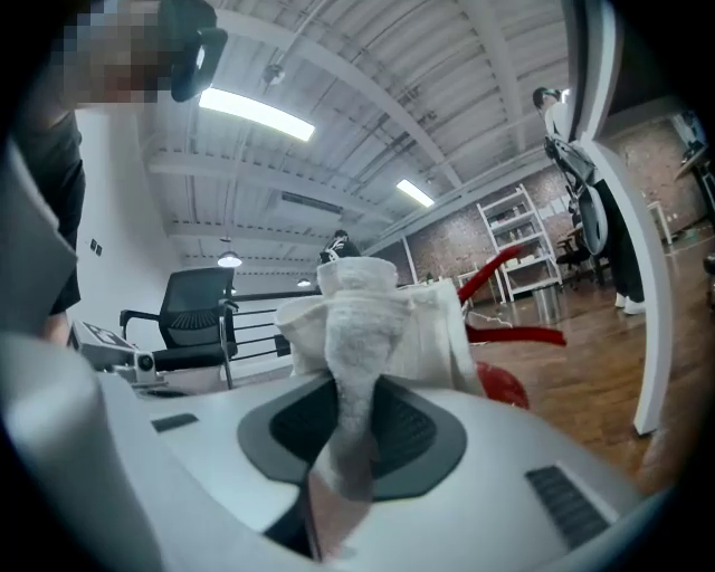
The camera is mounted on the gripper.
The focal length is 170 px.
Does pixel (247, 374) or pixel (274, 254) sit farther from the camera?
Pixel (274, 254).
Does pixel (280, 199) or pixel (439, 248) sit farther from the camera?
Pixel (439, 248).
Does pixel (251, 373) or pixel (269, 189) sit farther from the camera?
Pixel (269, 189).
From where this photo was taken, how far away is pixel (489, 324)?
About 5.4 feet.
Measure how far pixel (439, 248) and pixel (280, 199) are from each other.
About 12.5 feet.
